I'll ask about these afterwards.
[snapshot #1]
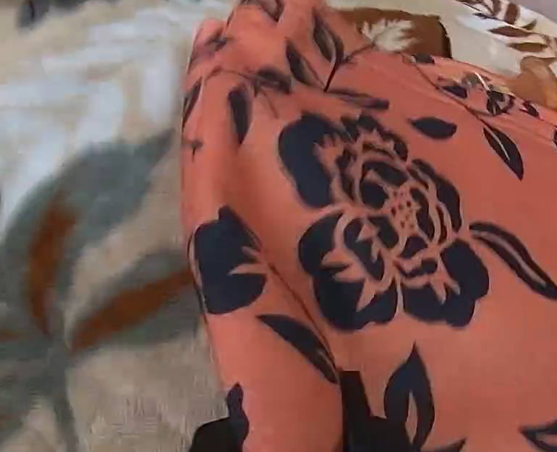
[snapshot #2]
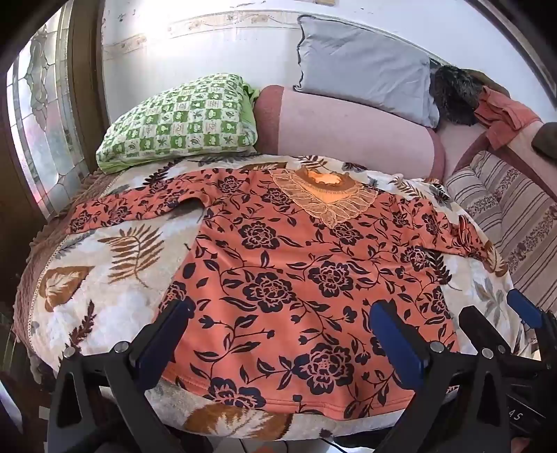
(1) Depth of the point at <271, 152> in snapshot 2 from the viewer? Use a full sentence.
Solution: Measured from the camera, the point at <271, 152> in snapshot 2 is 27.6in away.
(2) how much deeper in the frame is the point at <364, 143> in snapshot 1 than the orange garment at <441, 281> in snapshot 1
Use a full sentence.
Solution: Seen from the camera, the point at <364, 143> in snapshot 1 lies further off than the orange garment at <441, 281> in snapshot 1 by about 0.8in.
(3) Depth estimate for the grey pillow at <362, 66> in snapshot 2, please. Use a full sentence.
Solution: The picture puts the grey pillow at <362, 66> in snapshot 2 at a depth of 22.9in.
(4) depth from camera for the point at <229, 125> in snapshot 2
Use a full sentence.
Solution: Along the camera's viewing axis, the point at <229, 125> in snapshot 2 is 20.9in out.
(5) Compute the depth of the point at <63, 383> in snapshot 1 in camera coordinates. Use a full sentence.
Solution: In camera coordinates, the point at <63, 383> in snapshot 1 has a depth of 5.1in.
